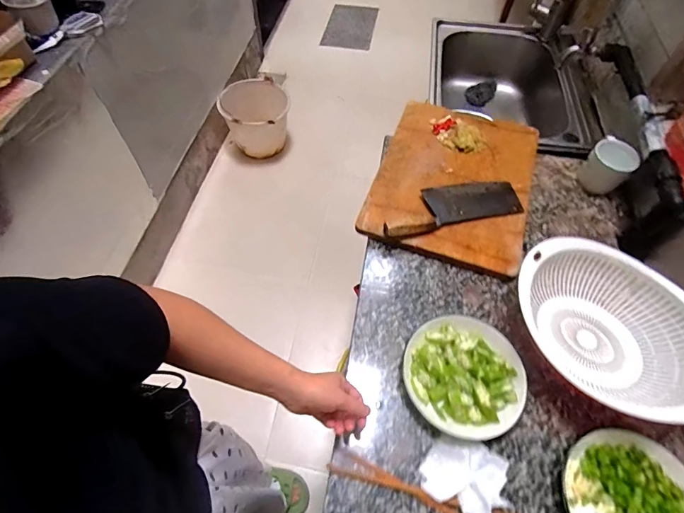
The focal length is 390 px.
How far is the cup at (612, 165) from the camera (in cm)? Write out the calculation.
Edges: (629, 144), (584, 191)
Physical size ≈ 12.9 cm
Size in pixels = √((629 - 584)² + (191 - 144)²) = 65 px
Depth = focal length × physical size / size in pixels = 390 × 12.9 / 65 = 77.4 cm
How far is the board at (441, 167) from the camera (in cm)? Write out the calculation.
Edges: (360, 209), (523, 257)
Physical size ≈ 34.8 cm
Size in pixels = √((523 - 360)² + (257 - 209)²) = 170 px
Depth = focal length × physical size / size in pixels = 390 × 34.8 / 170 = 79.8 cm
